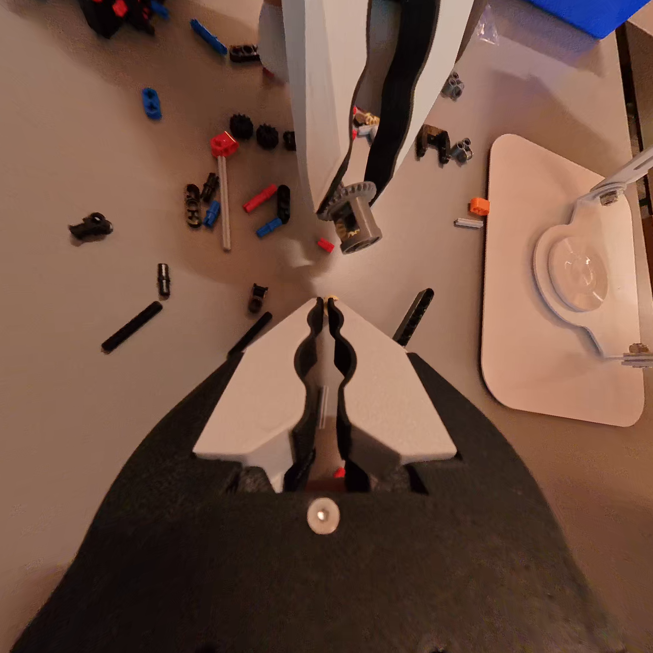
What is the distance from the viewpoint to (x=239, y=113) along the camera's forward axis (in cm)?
15.9

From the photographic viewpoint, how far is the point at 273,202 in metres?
0.167

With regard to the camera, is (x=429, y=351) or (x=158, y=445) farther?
(x=429, y=351)

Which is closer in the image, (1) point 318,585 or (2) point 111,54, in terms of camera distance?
(1) point 318,585

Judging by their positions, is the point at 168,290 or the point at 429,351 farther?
the point at 429,351

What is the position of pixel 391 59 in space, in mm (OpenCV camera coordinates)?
(27, -113, 116)

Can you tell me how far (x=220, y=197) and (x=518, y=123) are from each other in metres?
0.268

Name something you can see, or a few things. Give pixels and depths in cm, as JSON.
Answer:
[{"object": "bench", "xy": [88, 406], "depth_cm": 12.5}, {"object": "white board", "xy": [565, 406], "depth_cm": 20.3}]

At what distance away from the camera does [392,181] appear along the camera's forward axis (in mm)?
194

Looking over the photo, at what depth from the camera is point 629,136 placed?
0.290 meters

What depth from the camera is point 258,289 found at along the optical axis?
149mm

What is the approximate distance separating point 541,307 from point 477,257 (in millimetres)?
65

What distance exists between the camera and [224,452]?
0.208 ft

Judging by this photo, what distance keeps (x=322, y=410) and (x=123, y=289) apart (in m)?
0.119

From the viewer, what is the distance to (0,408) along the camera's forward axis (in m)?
0.116

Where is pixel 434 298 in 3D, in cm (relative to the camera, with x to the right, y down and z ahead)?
(7.5, -1.9, 19.0)

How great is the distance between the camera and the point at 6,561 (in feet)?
0.360

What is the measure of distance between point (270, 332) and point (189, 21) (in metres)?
0.208
